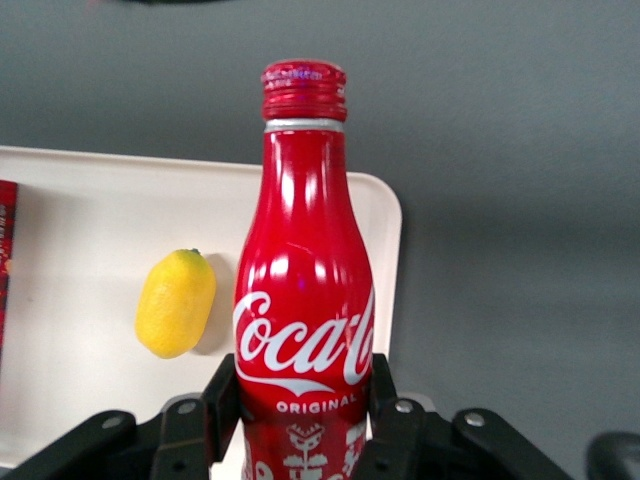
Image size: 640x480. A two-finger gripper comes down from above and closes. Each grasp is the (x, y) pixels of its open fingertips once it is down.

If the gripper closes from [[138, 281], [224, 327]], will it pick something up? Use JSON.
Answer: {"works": true}

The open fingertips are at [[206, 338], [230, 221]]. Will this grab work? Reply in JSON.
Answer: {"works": false, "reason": "slips"}

